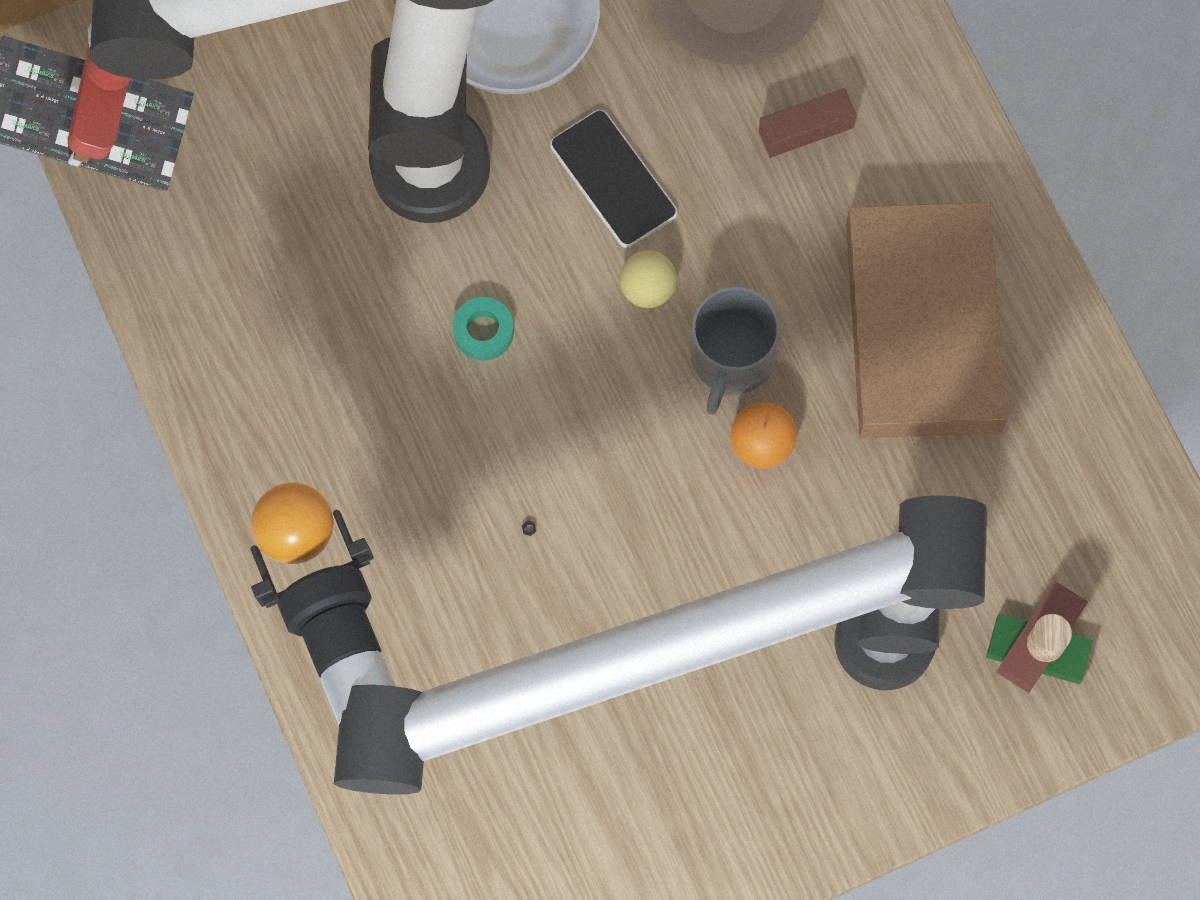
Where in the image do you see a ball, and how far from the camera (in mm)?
(648, 279), 2744 mm

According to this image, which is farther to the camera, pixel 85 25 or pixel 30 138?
pixel 85 25

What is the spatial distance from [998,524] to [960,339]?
183 millimetres

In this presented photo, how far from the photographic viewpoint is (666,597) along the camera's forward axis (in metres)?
2.712

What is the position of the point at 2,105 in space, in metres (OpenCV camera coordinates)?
(-0.567, -0.327, 2.667)

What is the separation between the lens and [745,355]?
2.775 m

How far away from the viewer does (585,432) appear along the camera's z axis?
108.64 inches

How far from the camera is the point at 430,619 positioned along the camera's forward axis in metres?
2.709

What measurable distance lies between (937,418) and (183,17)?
81.4 centimetres

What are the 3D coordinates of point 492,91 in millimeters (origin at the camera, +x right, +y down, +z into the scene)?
(-107, -358, 2804)

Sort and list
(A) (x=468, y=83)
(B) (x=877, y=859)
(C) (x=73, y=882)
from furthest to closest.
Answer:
(C) (x=73, y=882) > (A) (x=468, y=83) > (B) (x=877, y=859)

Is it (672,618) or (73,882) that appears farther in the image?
(73,882)

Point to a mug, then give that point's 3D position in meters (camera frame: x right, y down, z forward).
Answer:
[734, 342], at (0.133, -0.106, 2.779)

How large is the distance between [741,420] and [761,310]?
11.5cm

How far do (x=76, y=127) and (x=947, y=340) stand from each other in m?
0.854

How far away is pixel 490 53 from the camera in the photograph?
2.870 meters

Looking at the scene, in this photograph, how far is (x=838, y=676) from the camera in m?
2.687

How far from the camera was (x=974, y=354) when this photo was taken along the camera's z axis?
2.726 m

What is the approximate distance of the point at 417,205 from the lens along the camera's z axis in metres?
2.791
